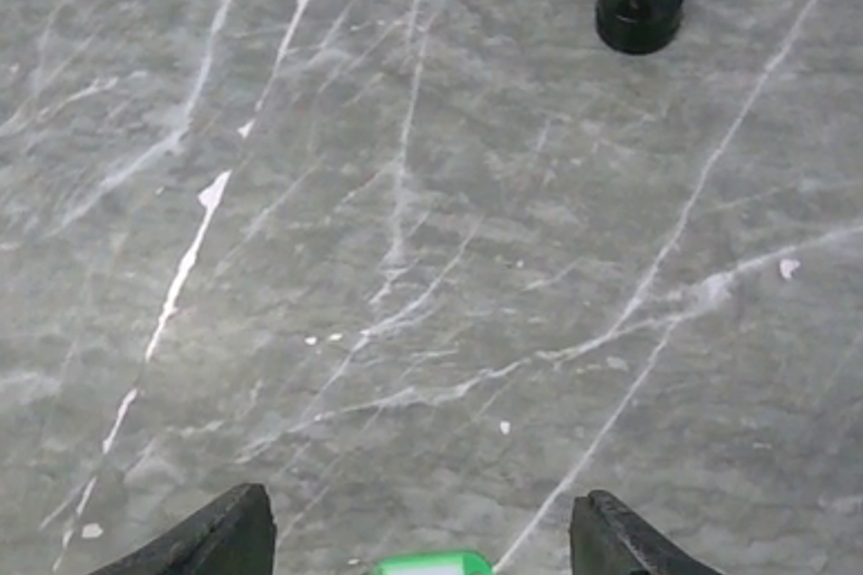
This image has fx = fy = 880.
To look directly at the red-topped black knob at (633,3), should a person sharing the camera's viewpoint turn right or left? right
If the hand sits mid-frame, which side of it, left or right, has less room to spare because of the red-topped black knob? right
